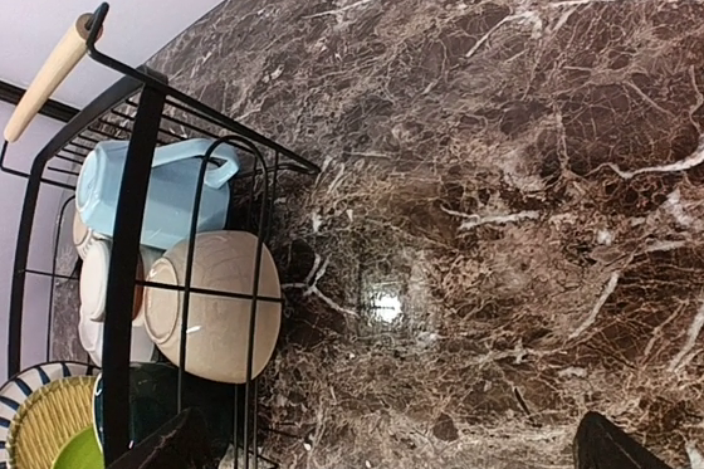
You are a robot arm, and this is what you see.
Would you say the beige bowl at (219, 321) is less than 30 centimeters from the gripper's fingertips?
Yes.
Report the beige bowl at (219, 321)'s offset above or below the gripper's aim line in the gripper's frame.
Down by 7.4 centimeters.
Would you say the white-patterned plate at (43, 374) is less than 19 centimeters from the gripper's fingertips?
No.
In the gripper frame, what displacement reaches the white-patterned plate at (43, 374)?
Left by 32.8 centimeters; down by 16.8 centimeters; forward by 14.5 centimeters.
